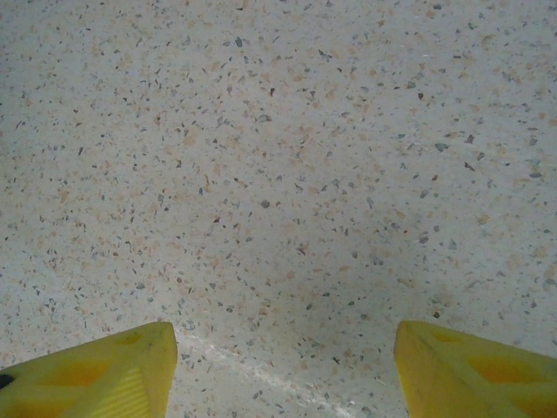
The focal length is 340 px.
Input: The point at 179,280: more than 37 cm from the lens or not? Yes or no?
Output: no
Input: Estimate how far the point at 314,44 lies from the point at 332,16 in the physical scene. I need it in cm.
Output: 1.4 cm
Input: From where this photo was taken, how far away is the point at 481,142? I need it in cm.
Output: 12.1 cm
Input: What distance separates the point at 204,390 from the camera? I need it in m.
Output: 0.143 m
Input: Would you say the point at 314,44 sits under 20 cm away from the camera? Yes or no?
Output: yes
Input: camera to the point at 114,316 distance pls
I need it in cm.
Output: 15.9 cm
